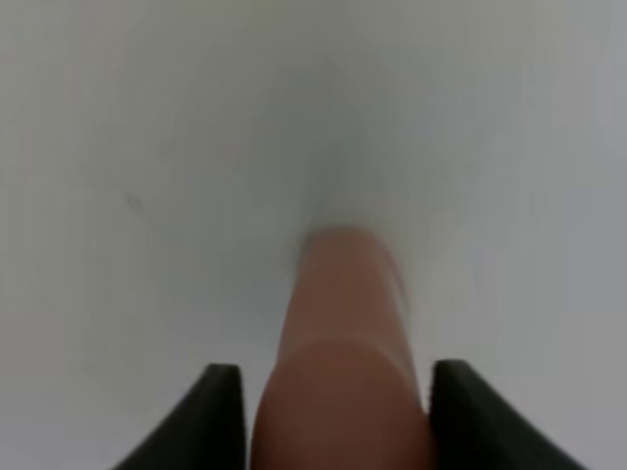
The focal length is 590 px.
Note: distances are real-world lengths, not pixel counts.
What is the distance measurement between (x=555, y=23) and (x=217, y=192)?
0.100m

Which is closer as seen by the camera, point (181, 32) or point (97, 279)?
point (181, 32)

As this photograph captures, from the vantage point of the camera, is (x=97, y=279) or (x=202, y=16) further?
(x=97, y=279)

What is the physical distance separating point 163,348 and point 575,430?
0.415 ft

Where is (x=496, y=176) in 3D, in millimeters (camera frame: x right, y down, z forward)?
(50, -15, 163)

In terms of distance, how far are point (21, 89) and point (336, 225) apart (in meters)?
0.098

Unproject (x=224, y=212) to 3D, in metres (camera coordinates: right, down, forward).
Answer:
(-0.026, -0.005, 0.174)

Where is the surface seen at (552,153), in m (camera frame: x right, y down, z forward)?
(0.064, -0.021, 0.160)

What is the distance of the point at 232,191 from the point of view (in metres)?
0.172

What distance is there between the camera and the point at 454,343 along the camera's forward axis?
0.176m

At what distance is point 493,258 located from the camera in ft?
0.554

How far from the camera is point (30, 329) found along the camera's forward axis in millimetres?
189

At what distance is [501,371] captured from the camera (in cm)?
17.6

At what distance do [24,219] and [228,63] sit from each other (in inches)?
3.09

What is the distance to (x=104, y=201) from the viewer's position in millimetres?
176

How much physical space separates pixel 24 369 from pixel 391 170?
13.2 cm

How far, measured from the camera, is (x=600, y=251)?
0.165 metres

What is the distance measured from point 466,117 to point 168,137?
83 mm

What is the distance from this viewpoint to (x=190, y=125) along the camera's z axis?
168 mm

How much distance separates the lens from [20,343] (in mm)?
190
